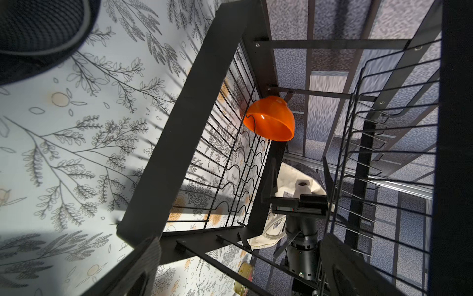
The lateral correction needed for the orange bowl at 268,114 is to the right.
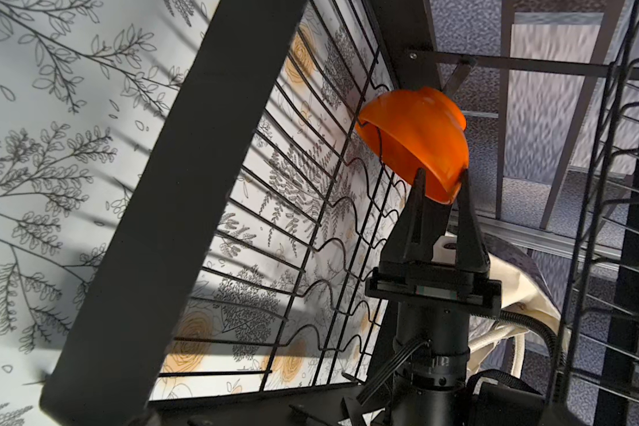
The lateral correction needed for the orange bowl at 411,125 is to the right.
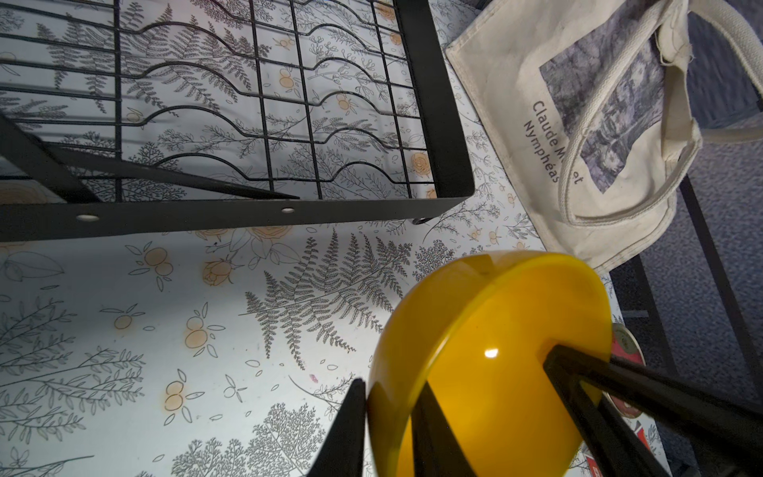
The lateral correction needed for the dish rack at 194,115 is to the left.
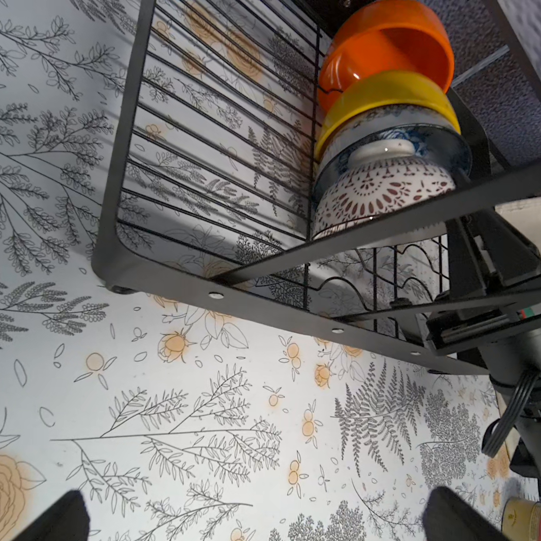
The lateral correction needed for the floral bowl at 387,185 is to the right.
